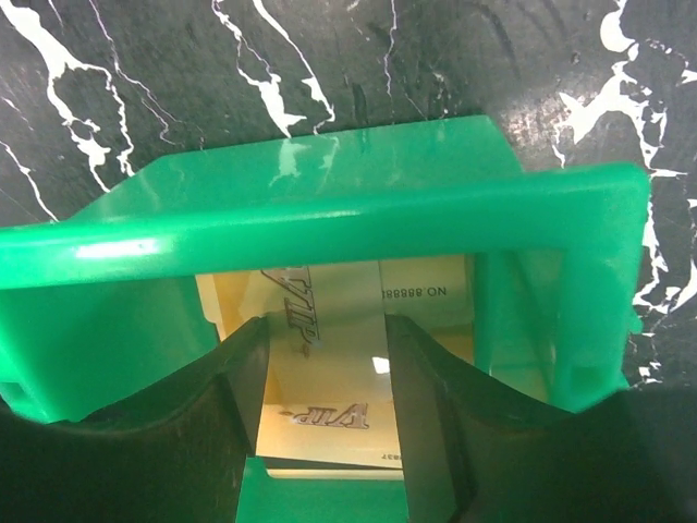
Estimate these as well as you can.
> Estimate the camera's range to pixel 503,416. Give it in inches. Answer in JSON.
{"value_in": 2.7}
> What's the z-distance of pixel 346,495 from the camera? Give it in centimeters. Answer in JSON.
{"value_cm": 20.1}
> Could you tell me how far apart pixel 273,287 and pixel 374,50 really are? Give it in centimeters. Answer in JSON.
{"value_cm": 7.6}
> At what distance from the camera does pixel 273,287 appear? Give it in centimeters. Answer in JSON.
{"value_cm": 15.1}
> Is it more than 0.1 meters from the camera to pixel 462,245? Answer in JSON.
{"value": false}
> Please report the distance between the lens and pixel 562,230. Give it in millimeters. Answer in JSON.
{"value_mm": 69}
